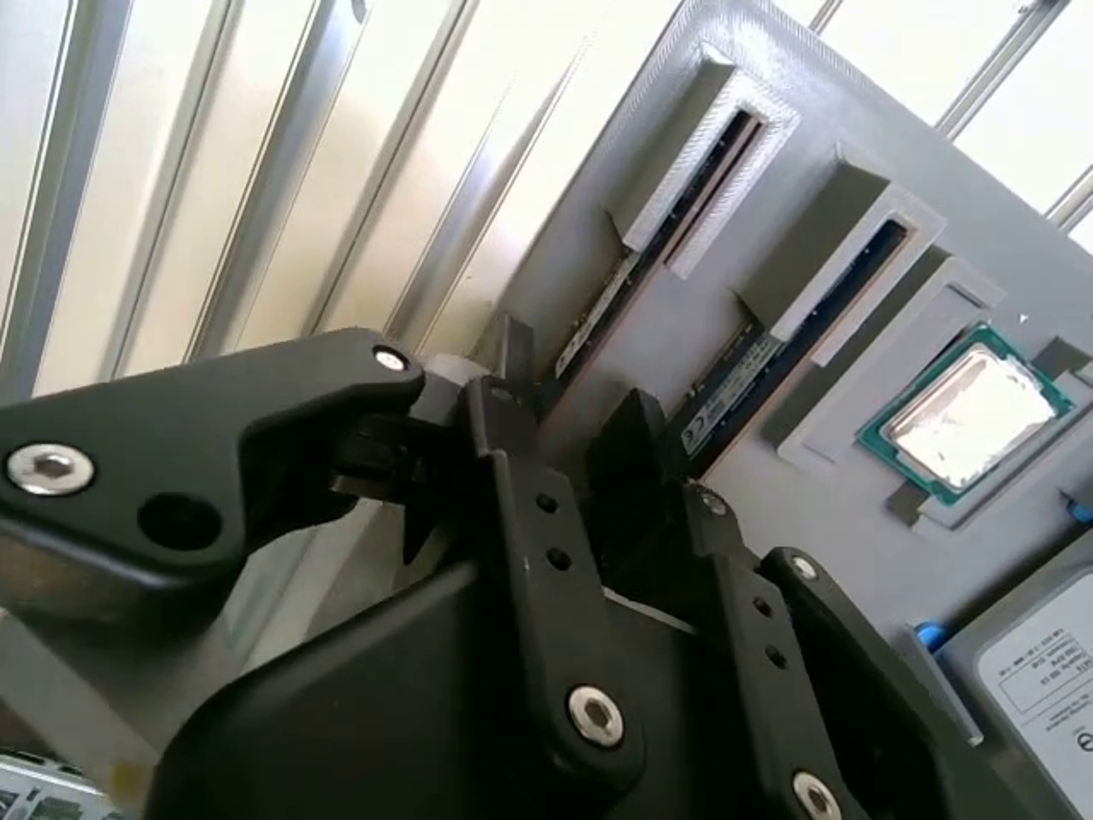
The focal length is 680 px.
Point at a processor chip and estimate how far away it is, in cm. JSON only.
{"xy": [981, 402], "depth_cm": 15.6}
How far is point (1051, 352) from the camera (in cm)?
16.2
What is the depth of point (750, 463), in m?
0.177
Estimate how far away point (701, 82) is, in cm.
12.9
